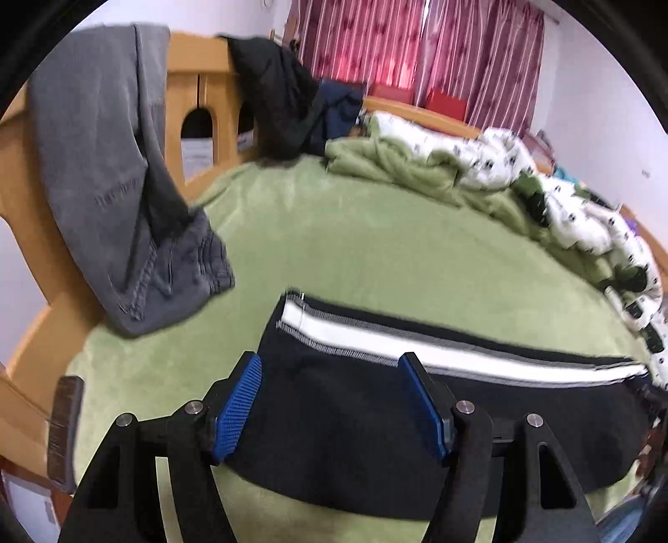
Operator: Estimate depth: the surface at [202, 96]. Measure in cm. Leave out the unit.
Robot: 37.7
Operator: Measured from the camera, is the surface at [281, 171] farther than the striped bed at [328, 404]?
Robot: Not in view.
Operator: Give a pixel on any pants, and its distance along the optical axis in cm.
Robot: [376, 409], 23.0 centimetres
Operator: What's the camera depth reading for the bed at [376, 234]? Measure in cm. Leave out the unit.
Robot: 48.7
